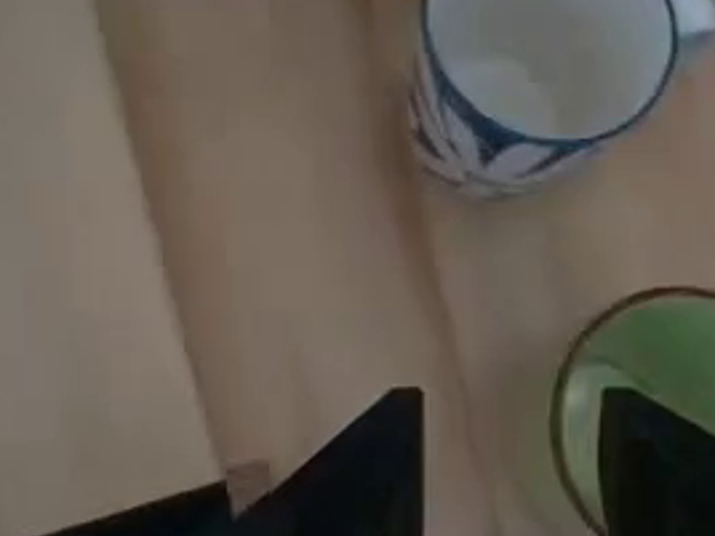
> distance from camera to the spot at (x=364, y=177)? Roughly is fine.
375 millimeters
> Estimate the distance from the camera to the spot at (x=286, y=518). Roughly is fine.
71 millimeters
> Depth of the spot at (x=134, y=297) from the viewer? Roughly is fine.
210 millimeters
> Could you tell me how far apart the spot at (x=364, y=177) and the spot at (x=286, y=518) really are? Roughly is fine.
310 millimeters
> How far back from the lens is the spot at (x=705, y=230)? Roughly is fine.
385 millimeters
